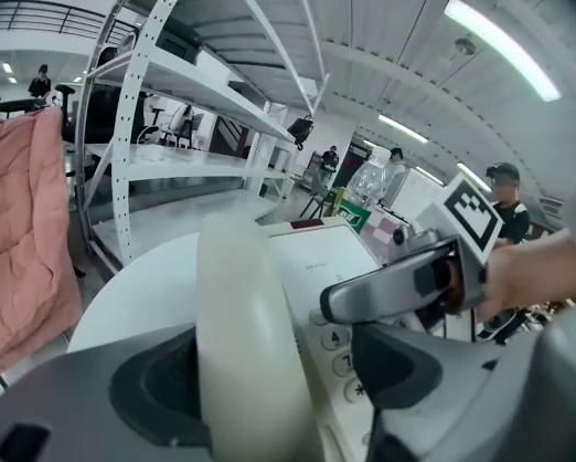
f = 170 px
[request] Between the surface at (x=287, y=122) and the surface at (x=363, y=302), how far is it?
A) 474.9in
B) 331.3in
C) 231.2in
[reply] C
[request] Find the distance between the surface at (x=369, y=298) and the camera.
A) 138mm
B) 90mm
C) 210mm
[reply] B
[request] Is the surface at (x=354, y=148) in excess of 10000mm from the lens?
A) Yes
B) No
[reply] B
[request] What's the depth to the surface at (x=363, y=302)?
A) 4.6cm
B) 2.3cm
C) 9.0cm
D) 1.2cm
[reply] C
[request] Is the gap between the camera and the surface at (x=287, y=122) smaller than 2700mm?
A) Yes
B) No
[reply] B
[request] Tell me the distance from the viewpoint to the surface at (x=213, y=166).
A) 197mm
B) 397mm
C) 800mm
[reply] C
